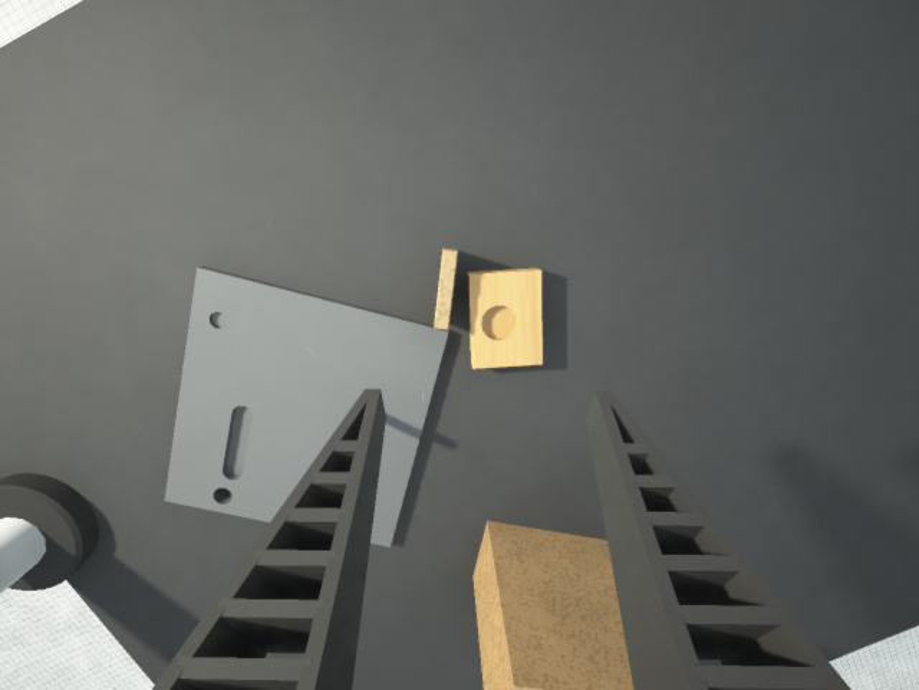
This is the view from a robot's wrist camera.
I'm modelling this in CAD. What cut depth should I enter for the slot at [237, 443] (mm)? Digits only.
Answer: 7
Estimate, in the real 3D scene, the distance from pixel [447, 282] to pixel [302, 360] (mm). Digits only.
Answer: 120
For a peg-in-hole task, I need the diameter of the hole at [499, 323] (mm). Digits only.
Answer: 25
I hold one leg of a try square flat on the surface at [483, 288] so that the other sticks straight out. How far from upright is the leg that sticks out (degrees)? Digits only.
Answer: 0
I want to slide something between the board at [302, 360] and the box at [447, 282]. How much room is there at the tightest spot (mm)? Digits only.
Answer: 5
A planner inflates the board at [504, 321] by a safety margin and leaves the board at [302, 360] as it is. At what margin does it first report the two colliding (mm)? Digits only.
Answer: 15
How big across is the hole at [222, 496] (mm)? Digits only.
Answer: 14
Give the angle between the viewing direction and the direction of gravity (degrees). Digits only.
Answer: 14
